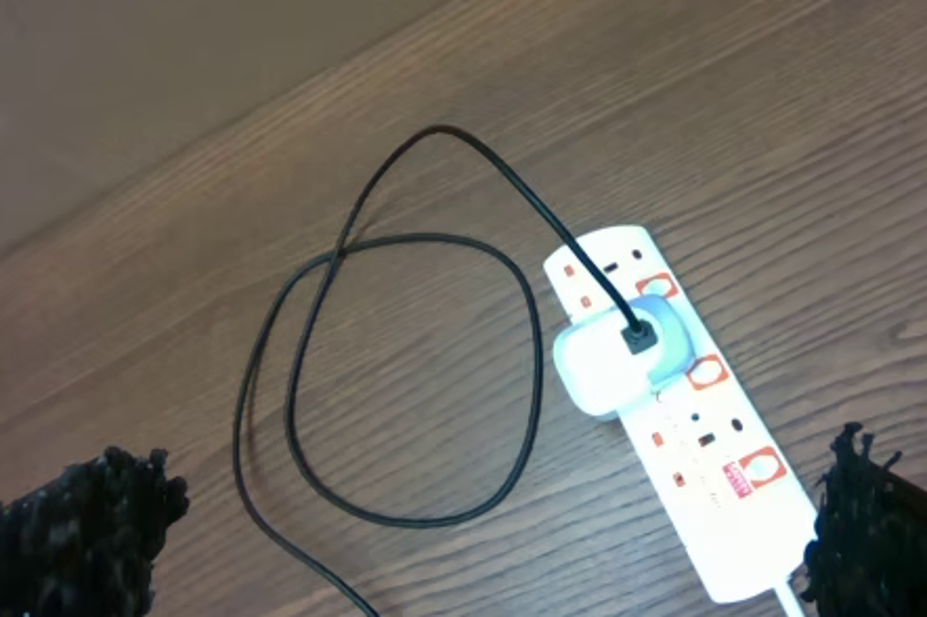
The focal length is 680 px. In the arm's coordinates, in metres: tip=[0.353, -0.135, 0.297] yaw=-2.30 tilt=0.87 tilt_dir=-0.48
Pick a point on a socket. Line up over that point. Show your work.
Socket: pixel (737, 481)
Spot straight below the gripper: (658, 520)
Error right in the image ~ 0.042 m
Error up in the image ~ 0.017 m
Image right, in the arm's axes = (cos(yaw), sin(yaw)) = (cos(-2.30), sin(-2.30)) = (-0.666, -0.746)
Image up, in the arm's axes = (-sin(yaw), cos(yaw)) = (0.746, -0.666)
Move = error right * image right + error up * image up = 0.042 * (-0.666, -0.746) + 0.017 * (0.746, -0.666) = (-0.015, -0.043) m
New position = tip + move = (0.353, -0.135) + (-0.015, -0.043) = (0.338, -0.178) m
Distance to move = sqrt((-0.015)**2 + (-0.043)**2) = 0.046 m
Lined up to begin with (within 0.02 m)? 0.046 >= 0.02, so no
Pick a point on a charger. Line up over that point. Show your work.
Charger: pixel (636, 336)
Spot straight below the gripper: (658, 520)
Error right in the image ~ 0.001 m
Error up in the image ~ 0.086 m
Image right, in the arm's axes = (cos(yaw), sin(yaw)) = (cos(-2.30), sin(-2.30)) = (-0.666, -0.746)
Image up, in the arm's axes = (-sin(yaw), cos(yaw)) = (0.746, -0.666)
Move = error right * image right + error up * image up = 0.001 * (-0.666, -0.746) + 0.086 * (0.746, -0.666) = (0.063, -0.058) m
New position = tip + move = (0.353, -0.135) + (0.063, -0.058) = (0.416, -0.193) m
Distance to move = sqrt(0.063**2 + (-0.058)**2) = 0.086 m
Lined up to begin with (within 0.02 m)? 0.086 >= 0.02, so no
